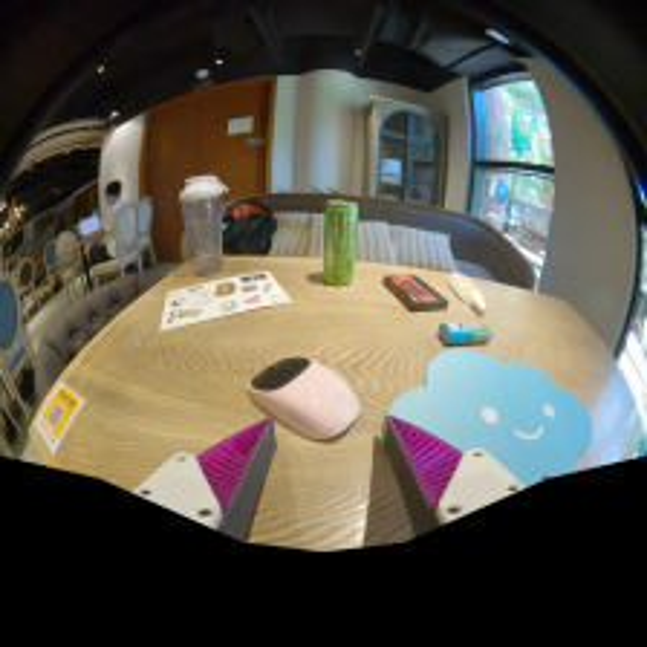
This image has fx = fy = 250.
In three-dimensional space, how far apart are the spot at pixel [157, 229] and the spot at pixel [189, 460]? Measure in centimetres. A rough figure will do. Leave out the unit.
369
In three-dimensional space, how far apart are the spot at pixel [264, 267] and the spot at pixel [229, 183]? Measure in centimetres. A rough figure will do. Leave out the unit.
272
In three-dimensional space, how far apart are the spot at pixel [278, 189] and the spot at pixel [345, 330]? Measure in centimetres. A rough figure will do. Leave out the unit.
273
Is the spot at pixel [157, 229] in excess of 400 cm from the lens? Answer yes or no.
No.
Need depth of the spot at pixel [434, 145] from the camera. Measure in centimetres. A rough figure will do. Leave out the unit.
202
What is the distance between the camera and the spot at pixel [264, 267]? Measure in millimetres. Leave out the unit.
541
